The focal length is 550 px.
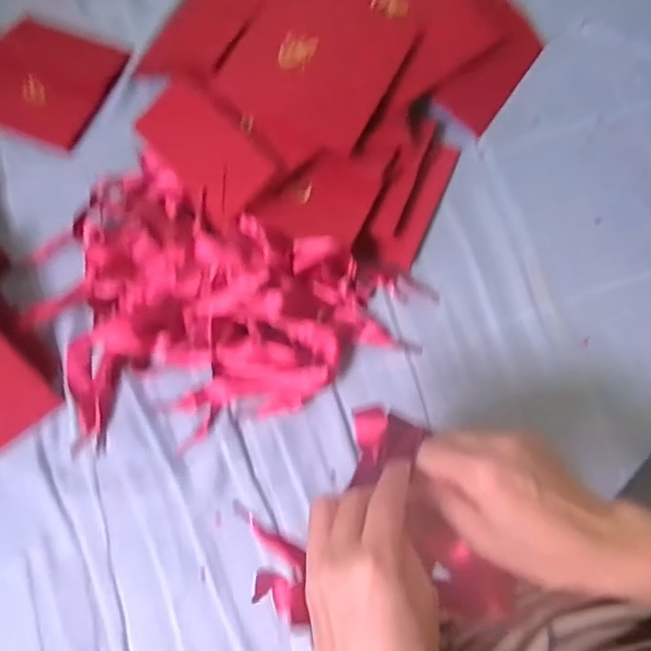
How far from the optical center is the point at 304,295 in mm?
472

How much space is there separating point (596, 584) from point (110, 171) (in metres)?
0.540

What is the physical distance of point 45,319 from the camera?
1.684 ft

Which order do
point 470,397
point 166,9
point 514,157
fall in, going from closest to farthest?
point 470,397
point 514,157
point 166,9

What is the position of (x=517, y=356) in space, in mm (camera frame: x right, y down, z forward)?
(167, 27, 468)

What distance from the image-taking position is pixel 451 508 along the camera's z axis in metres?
0.305

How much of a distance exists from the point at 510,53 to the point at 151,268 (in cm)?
40.4

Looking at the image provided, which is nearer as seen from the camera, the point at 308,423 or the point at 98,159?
the point at 308,423

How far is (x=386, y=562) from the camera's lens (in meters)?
0.263

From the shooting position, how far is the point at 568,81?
1.765 feet

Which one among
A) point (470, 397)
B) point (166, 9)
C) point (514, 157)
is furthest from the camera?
point (166, 9)

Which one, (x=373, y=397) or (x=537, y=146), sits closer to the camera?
(x=373, y=397)

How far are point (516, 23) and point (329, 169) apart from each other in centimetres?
26.3

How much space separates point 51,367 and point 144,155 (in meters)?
0.208

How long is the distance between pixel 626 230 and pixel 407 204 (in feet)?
0.683

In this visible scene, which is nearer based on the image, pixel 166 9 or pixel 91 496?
pixel 91 496

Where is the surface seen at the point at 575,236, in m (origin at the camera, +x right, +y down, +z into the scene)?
(0.236, -0.083, 0.499)

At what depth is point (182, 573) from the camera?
447 mm

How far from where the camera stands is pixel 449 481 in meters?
0.300

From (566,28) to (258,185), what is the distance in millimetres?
368

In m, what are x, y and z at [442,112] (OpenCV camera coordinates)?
(0.116, -0.210, 0.533)

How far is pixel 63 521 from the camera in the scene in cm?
46.8

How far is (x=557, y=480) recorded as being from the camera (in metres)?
0.288
